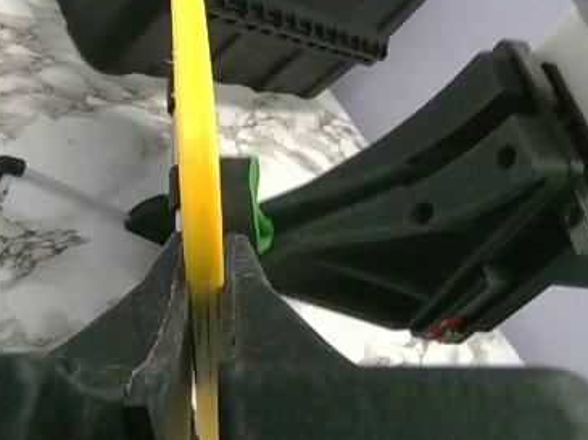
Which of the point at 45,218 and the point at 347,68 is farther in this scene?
the point at 347,68

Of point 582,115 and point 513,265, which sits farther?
point 513,265

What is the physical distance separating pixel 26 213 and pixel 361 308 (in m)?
0.219

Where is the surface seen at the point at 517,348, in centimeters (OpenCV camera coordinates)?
(28.7, 16.4, 85.3)

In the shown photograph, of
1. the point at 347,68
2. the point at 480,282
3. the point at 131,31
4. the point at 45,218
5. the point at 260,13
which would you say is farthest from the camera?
the point at 347,68

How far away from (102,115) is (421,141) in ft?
1.056

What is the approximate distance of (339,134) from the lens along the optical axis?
2.680ft

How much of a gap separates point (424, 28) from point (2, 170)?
0.635 meters

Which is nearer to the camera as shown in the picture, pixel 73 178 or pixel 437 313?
pixel 437 313

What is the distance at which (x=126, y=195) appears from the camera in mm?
438

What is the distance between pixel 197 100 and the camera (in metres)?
0.120

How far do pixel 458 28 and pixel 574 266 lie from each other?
675mm

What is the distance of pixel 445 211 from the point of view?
0.663ft

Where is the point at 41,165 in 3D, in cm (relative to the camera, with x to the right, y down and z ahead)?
(-16.3, -3.5, 39.3)

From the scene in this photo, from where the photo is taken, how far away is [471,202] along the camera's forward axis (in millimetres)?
197

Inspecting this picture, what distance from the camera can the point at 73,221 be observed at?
1.267 feet

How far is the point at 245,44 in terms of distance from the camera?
58.5cm

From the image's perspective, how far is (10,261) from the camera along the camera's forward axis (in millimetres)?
335

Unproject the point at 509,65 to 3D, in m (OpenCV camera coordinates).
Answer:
(0.070, -0.050, 0.207)

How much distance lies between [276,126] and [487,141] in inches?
19.97

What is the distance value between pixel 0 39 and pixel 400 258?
349 millimetres

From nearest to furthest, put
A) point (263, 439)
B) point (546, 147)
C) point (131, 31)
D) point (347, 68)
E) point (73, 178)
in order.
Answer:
point (263, 439) → point (546, 147) → point (73, 178) → point (131, 31) → point (347, 68)

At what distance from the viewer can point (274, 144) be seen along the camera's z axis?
2.166ft
